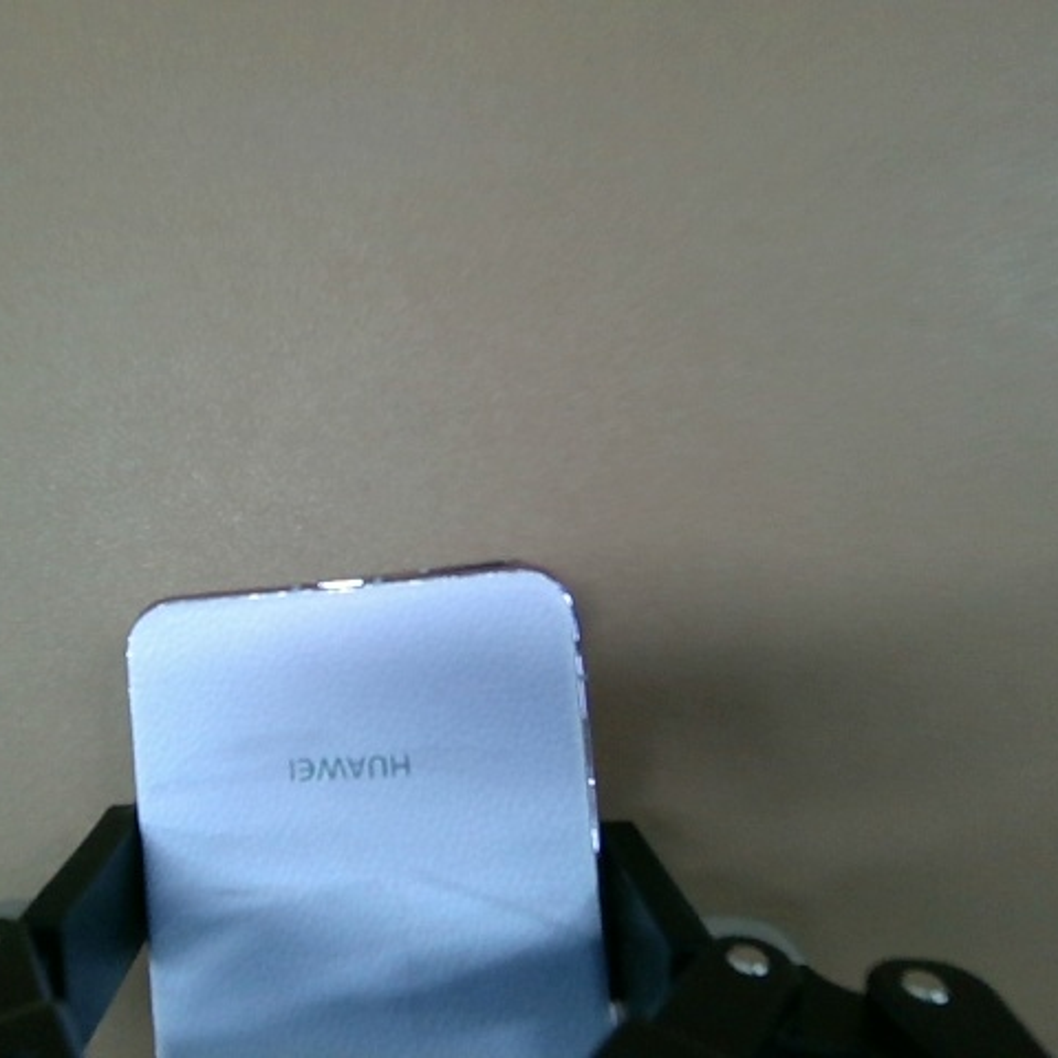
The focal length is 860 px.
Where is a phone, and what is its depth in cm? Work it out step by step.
Pixel: (369, 783)
Edge pixels: (144, 840), (595, 807)
Apparent size = √((595 - 144)² + (840 - 807)²) = 452 px
Physical size ≈ 7.1 cm
Distance from the camera = focal length · physical size / apparent size = 860 · 7.1 / 452 = 13.5 cm
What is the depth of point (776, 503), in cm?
16.5
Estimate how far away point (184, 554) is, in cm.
16.7
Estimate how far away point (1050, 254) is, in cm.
16.6
